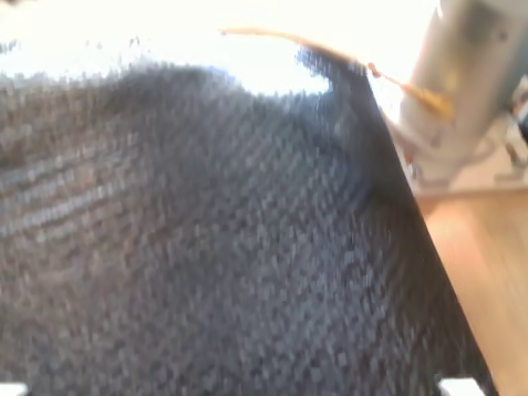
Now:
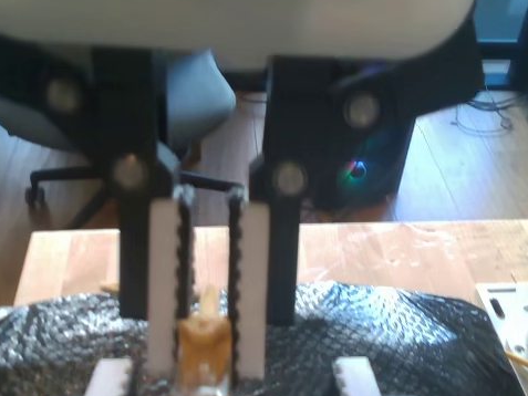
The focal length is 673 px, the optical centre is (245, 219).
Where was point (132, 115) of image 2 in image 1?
out of view
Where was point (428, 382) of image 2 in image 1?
[303, 124]
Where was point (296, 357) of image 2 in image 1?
[171, 105]
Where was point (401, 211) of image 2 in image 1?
hidden
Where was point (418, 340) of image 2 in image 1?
[296, 89]
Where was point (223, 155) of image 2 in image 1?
out of view
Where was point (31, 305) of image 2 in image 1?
out of view
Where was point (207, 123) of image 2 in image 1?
out of view
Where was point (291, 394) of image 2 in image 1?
[166, 139]
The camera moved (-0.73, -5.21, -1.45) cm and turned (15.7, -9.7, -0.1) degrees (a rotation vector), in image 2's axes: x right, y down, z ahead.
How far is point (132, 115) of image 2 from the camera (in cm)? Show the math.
In image 1: out of view, so can't triangulate
Depth by eye ≈ 13.5 cm
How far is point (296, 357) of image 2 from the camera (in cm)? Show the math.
In image 1: (171, 105)
Lens distortion: small
Corrected for the turn = (171, 105) rotated by (-15.7, 9.7, 0.1) degrees = (286, 291)
Parallax in y = 291 - 357 = -66 px
Pixels from centre = 291 - 219 = 72 px
Depth = (focal length * move down - pixels from centre * move ahead) / parallax = (673 * (-5.21) - 72 * (-1.45)) / (-66) = (-3506.33 - (-104.4)) / (-66) = -3401.93 / (-66) = 51.5 cm
